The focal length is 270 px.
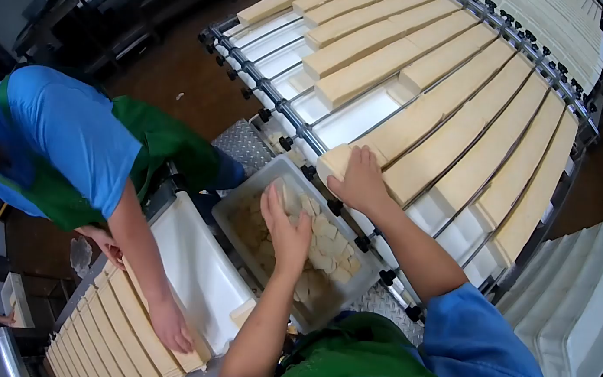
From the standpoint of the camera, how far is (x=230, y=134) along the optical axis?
5.629 ft

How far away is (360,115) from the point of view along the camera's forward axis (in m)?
0.635

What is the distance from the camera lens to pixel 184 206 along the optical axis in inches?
25.99

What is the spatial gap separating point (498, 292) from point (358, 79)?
634mm

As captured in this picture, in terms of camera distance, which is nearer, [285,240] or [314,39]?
[285,240]

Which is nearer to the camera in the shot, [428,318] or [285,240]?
[428,318]

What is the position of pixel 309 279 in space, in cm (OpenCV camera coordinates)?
(3.6, 38.0, 106.9)

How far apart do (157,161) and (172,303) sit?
14.38 inches

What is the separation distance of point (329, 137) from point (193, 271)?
18.57 inches

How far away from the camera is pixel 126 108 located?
0.570 metres

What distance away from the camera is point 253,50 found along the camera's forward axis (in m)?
0.777

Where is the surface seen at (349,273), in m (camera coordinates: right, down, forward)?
(0.205, 0.362, 1.085)

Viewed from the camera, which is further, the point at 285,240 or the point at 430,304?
the point at 285,240

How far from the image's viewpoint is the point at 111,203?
1.206ft

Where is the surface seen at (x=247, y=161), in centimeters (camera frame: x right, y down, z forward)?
(-34.6, -17.3, 168.3)

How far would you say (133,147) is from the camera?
1.453 feet

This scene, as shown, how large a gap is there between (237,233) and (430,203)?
0.871m

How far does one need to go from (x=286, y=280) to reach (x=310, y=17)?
768mm

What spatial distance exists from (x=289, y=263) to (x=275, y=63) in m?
0.580

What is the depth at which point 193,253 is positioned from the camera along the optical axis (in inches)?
24.58

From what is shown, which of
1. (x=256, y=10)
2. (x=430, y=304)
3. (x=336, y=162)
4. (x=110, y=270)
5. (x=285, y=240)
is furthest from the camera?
(x=256, y=10)

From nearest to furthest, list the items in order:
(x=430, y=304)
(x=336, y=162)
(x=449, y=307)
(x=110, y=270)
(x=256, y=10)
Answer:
(x=449, y=307) → (x=430, y=304) → (x=336, y=162) → (x=110, y=270) → (x=256, y=10)

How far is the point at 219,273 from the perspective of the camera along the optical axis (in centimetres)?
59.5
